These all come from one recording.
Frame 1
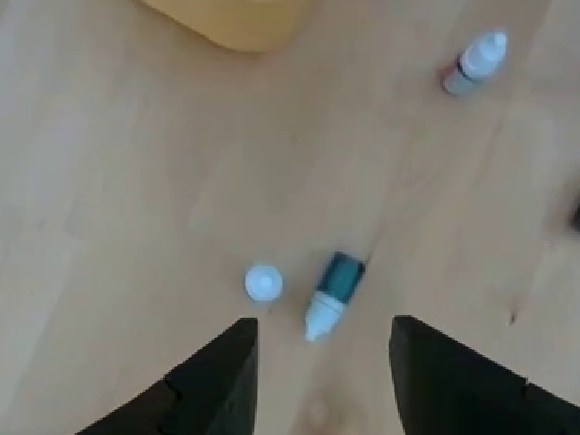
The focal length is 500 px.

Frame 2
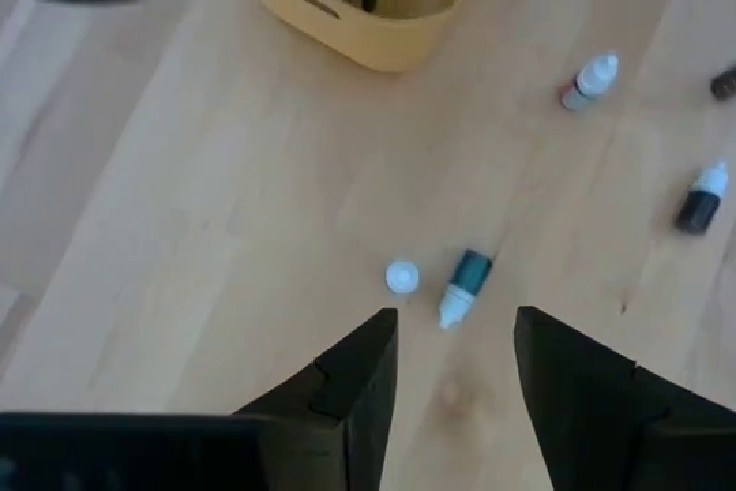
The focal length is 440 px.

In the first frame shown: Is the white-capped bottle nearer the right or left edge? Right
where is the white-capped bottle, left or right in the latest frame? Right
